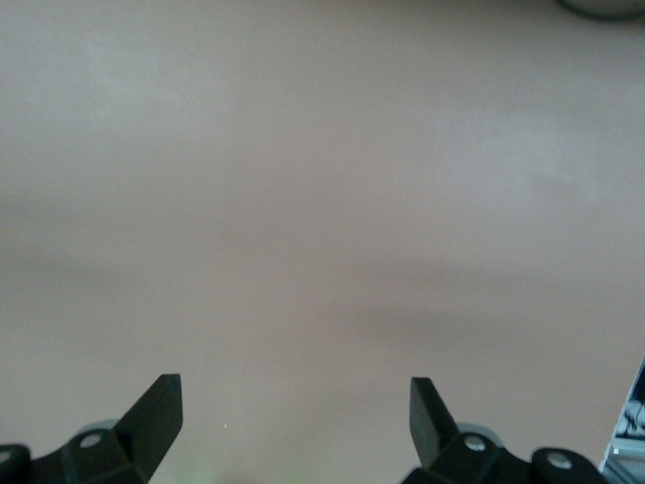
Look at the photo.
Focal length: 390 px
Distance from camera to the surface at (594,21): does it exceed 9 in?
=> Yep
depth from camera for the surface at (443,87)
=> About 22.2 in
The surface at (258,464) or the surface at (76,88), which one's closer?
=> The surface at (76,88)
